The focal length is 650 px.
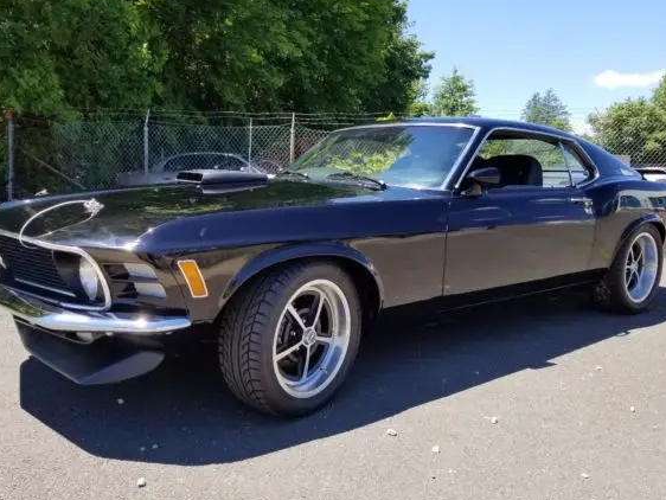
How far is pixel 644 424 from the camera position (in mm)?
3102

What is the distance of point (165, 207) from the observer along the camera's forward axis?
3040 millimetres

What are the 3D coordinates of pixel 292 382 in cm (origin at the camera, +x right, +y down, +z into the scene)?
(-19, 63, 308)

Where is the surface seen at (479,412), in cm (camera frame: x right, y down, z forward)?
(72, 80, 317)

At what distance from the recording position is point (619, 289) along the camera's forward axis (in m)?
5.04

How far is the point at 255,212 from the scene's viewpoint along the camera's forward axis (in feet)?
9.53

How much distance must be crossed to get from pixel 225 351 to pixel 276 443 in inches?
18.0

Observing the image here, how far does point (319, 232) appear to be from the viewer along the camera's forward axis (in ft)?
9.91

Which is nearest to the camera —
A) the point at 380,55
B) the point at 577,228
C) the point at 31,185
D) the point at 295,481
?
the point at 295,481

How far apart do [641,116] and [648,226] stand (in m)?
40.4

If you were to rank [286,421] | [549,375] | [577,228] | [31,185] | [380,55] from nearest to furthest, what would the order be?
[286,421]
[549,375]
[577,228]
[31,185]
[380,55]

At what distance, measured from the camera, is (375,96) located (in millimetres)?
24098

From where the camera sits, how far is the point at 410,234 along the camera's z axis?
340cm

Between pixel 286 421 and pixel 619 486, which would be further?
pixel 286 421

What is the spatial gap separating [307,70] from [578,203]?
14.8 metres

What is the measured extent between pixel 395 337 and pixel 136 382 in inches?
68.8

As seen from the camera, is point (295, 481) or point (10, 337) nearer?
point (295, 481)

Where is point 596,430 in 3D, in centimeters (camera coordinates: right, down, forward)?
(124, 85, 302)

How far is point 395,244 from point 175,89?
43.6ft

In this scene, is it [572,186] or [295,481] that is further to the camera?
[572,186]

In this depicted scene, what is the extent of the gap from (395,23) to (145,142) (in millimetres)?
16554

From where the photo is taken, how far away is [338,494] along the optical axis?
7.84 ft

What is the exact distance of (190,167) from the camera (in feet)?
42.6
